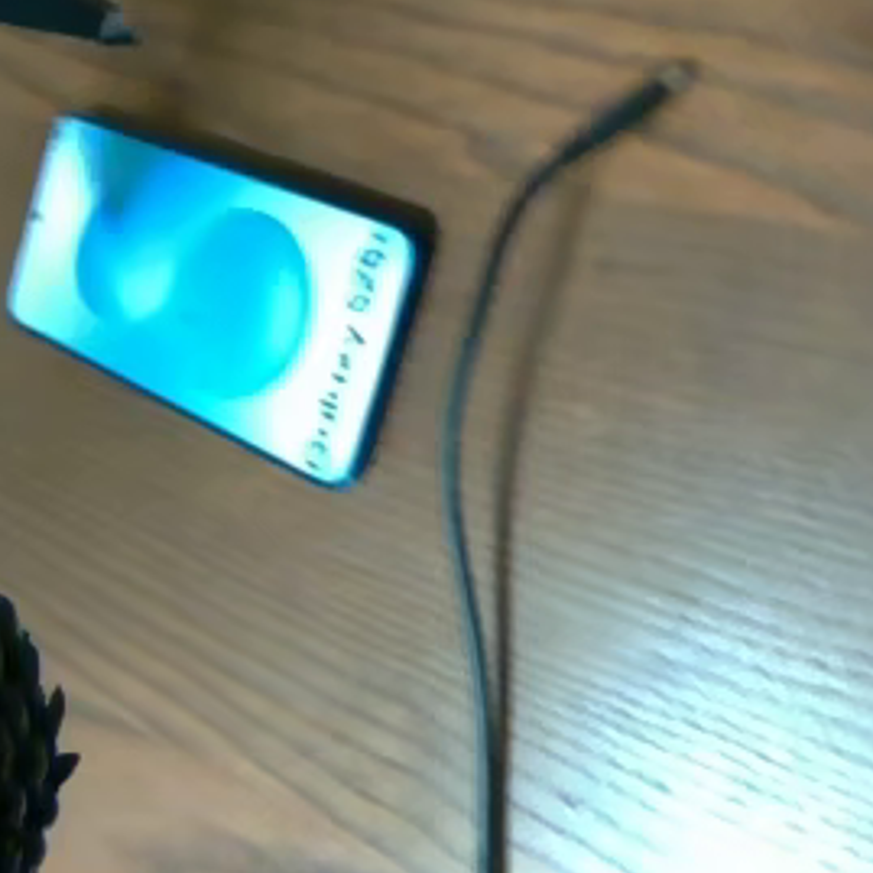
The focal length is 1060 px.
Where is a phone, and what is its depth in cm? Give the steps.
Position in the image: (219, 270)
Edge pixels: (174, 407), (258, 154)
Size in pixels = sqrt((258 - 174)^2 + (407 - 154)^2) = 267 px
Real size: about 7.9 cm
Distance = focal length * real size / size in pixels = 1060 * 7.9 / 267 = 31.4 cm
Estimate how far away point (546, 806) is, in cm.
25.1
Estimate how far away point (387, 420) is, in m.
0.285
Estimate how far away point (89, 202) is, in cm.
34.0
